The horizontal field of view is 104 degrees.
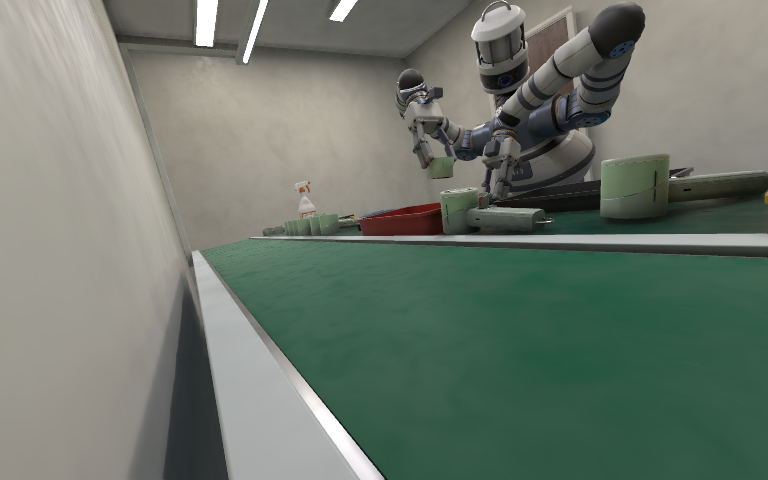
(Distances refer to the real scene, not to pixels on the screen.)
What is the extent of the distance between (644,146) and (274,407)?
129.22 inches

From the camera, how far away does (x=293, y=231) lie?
4.078 ft

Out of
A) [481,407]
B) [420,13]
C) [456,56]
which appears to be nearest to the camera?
[481,407]

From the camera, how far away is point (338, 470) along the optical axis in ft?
0.323

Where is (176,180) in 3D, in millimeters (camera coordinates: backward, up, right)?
(-2889, 572, -1996)

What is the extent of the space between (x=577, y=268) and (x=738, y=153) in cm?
297.4

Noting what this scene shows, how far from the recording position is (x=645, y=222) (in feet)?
1.094

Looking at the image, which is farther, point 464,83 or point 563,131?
point 464,83

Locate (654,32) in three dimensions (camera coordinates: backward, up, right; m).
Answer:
(-2.238, 1.546, 2.015)

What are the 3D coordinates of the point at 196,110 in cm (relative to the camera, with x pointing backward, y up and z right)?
(-297.3, 128.2, -185.6)

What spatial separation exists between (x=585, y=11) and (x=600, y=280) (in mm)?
3413

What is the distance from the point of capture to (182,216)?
2917 mm

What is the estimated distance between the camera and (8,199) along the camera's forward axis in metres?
0.165

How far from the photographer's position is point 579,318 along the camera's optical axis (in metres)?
0.169

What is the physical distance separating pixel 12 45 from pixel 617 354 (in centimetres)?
46.1

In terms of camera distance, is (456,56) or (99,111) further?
(456,56)

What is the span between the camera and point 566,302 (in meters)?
0.191

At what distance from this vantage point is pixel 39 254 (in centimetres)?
18.0

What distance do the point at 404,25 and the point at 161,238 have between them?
3665mm

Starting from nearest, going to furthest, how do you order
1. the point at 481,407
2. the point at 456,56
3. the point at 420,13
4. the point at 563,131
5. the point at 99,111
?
the point at 481,407, the point at 99,111, the point at 563,131, the point at 420,13, the point at 456,56

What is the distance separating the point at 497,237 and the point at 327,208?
11.379 ft

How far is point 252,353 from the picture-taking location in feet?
0.659

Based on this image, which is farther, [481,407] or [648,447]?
[481,407]
